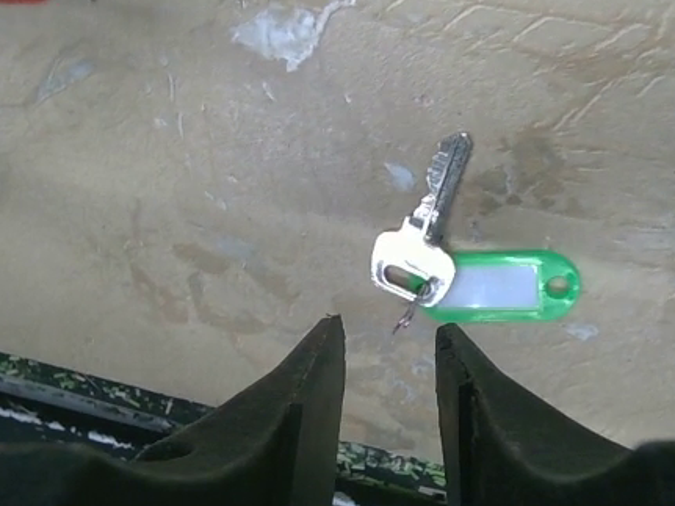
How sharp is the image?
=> Slightly soft and grainy
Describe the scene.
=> A silver key attached to a green plastic tag with a pale label lies on a worn, stained beige surface. Two dark gripper fingers reach in from the bottom of the view. A dark, chipped edge runs along the lower left, and a bit of something red shows at the top left corner.
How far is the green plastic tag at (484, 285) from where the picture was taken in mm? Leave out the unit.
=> 177
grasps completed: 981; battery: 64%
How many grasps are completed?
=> 981 grasps have been completed.
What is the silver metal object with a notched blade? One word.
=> Key
